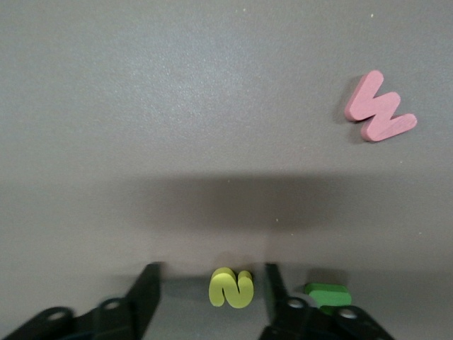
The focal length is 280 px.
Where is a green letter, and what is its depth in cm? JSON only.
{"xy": [327, 294], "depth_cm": 14.7}
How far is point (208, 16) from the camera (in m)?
0.138
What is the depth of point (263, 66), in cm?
14.0
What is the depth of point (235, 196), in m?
0.150
